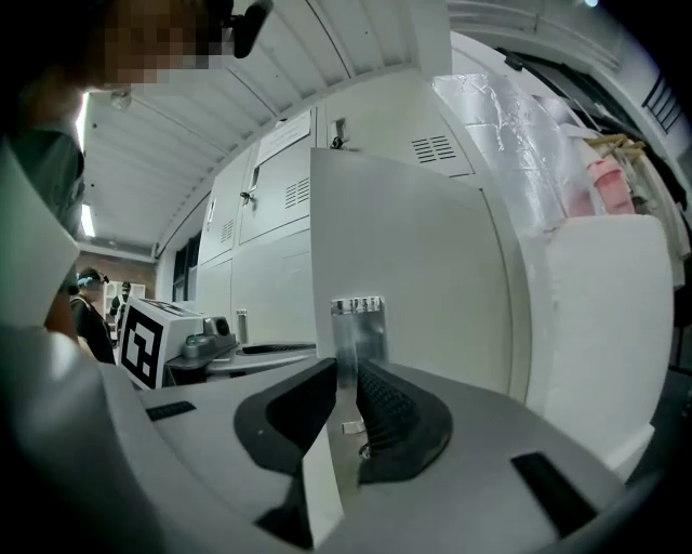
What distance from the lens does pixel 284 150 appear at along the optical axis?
0.374 metres

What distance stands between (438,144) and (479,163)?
0.078m

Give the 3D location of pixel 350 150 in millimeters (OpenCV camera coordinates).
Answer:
(8, -258, 284)

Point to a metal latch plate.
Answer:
[358,324]

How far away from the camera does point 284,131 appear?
0.394 m

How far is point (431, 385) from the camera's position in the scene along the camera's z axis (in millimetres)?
65

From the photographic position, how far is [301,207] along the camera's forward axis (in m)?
0.315

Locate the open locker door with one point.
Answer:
(423,271)

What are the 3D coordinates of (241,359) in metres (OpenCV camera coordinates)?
(-0.089, 0.070, 0.115)

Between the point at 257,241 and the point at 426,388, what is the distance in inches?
16.12

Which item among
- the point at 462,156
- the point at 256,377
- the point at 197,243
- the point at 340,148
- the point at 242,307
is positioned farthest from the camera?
the point at 197,243

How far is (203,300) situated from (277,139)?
1.927 ft

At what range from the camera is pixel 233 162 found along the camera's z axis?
51.6cm

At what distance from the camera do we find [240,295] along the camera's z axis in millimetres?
362

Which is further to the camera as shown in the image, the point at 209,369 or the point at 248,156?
the point at 248,156

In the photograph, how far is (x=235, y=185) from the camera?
462 mm

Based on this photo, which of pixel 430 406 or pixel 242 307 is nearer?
pixel 430 406

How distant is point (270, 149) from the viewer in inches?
15.91

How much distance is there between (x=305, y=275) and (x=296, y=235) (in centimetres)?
8.6
